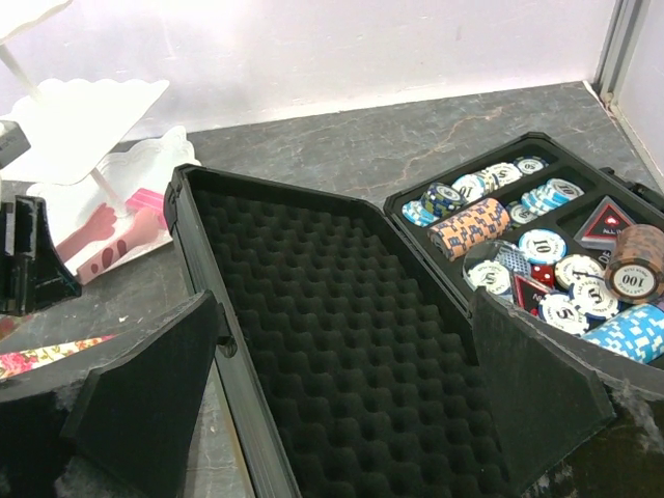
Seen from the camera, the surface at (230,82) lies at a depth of 698 mm.
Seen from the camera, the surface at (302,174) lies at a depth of 609 mm.
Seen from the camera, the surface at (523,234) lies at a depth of 405 mm.
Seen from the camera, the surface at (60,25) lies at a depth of 647 mm.
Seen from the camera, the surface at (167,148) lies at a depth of 692 mm.
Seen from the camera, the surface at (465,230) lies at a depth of 404 mm.
